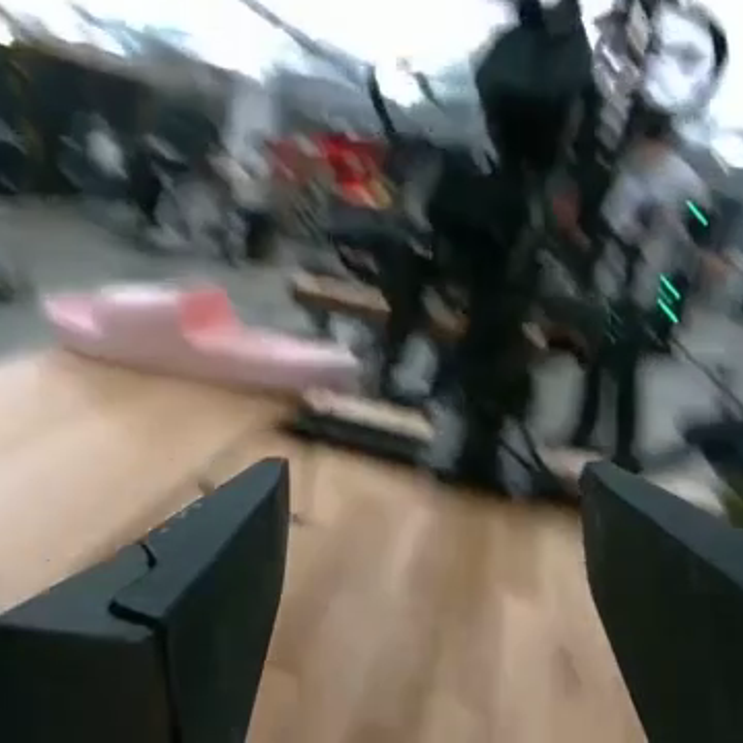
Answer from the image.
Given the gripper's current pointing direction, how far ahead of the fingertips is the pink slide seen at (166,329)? 0.385 metres
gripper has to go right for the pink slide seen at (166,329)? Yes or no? no
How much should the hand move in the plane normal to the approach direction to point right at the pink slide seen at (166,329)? 0.175 metres left, then 0.081 metres down
